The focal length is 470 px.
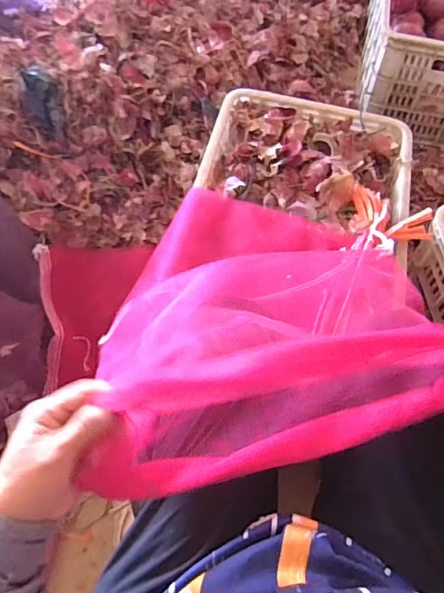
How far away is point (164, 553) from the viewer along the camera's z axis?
471mm

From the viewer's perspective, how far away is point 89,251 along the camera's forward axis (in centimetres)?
93.6

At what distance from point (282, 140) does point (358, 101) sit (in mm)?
474

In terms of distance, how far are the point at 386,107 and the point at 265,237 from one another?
683mm

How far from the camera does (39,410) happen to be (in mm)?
394

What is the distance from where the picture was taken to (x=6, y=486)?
365mm

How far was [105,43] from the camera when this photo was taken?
40.56 inches

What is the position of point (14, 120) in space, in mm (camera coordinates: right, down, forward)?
(-374, -321, 894)

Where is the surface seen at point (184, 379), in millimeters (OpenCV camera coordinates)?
(-30, 68, 397)

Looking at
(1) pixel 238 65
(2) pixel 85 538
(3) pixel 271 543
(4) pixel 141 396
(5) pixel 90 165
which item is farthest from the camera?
(1) pixel 238 65

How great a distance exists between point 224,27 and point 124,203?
58.9 cm

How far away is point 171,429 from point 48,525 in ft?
0.467

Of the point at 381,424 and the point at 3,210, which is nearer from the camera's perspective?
the point at 381,424

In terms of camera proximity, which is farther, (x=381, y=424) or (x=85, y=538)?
(x=85, y=538)

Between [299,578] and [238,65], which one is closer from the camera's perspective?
[299,578]

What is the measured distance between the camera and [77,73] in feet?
3.032

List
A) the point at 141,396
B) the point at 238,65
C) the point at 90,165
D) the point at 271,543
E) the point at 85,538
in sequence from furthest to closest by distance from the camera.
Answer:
1. the point at 238,65
2. the point at 90,165
3. the point at 85,538
4. the point at 271,543
5. the point at 141,396

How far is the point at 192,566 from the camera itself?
456 millimetres

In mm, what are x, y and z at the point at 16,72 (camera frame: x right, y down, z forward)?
(-385, -425, 924)

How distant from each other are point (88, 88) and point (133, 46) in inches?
7.18

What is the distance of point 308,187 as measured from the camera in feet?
2.691

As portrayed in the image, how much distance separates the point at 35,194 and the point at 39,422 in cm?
59.3

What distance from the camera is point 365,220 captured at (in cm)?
72.5
